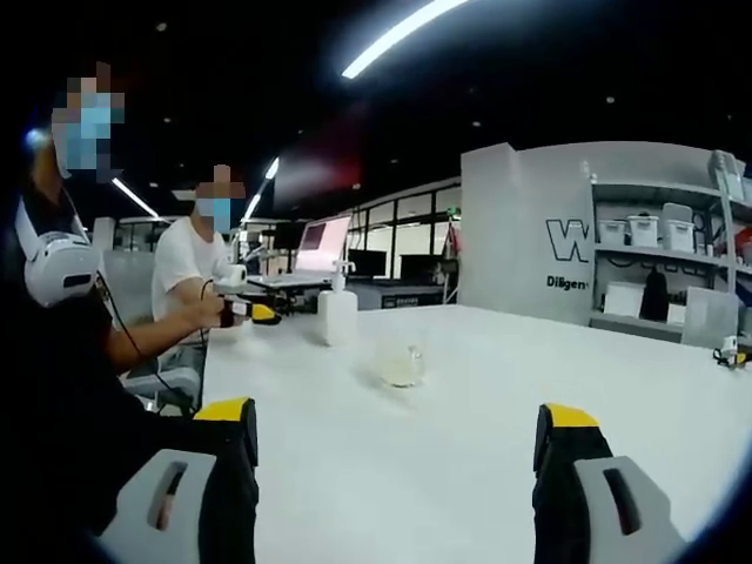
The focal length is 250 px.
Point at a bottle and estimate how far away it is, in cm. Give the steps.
Location: (337, 304)
Endpoints: (319, 303), (356, 303)
Size in the image = 356 - 319 = 37 px
True size: about 8.7 cm
Depth = focal length * true size / size in the image = 250 * 8.7 / 37 = 58.8 cm
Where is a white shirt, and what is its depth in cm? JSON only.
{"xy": [183, 257], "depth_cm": 58.0}
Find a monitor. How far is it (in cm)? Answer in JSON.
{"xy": [322, 243], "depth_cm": 91.4}
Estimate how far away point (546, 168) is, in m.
2.134
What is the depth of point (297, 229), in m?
2.765
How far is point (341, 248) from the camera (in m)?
0.822
